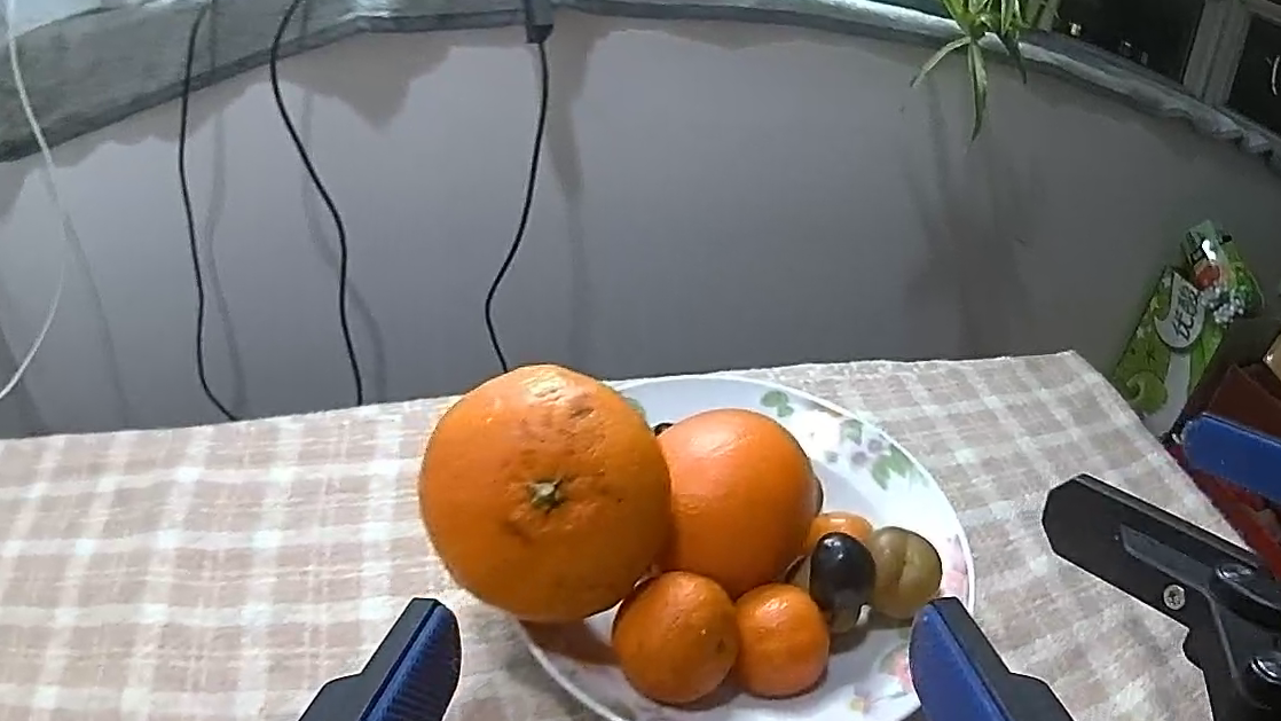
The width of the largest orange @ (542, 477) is 6.8 centimeters.
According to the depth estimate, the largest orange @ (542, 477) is 17.8 centimeters from the camera.
